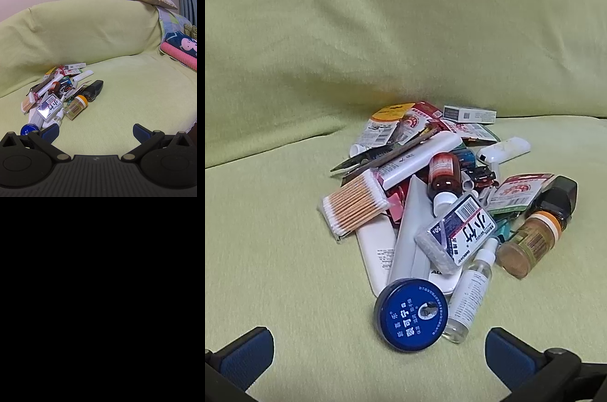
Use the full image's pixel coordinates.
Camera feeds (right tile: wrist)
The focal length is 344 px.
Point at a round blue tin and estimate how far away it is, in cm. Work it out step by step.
Pixel: (411, 317)
Edge pixels: (374, 315), (448, 315)
Size in the image = 448 − 374 = 74 px
Physical size ≈ 7.0 cm
Depth = focal length × physical size / size in the image = 344 × 7.0 / 74 = 32.5 cm
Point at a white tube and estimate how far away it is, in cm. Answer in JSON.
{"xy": [377, 252], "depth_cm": 39.1}
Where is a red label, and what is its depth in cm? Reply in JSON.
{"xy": [445, 170], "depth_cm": 43.0}
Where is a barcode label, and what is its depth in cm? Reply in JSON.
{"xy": [468, 208], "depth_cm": 36.7}
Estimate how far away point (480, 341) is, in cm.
32.3
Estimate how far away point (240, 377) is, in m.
0.107
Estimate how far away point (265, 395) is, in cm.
27.7
